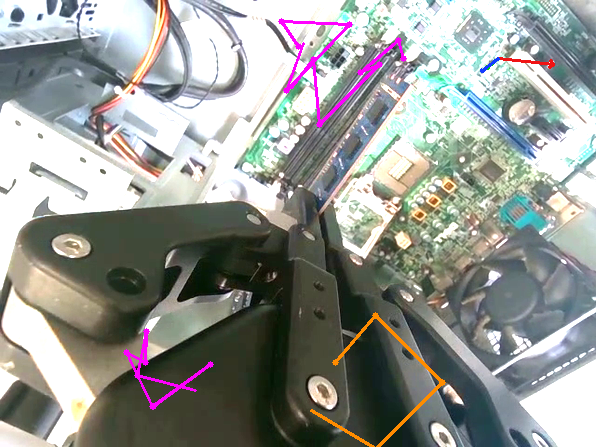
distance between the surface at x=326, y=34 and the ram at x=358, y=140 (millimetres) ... 176
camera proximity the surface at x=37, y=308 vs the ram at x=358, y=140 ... surface at x=37, y=308
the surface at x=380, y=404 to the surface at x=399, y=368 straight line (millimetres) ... 8
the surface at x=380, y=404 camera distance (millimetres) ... 72
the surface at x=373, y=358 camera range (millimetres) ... 81
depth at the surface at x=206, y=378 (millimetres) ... 63
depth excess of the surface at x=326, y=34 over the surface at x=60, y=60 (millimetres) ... 43
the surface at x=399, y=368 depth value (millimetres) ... 74
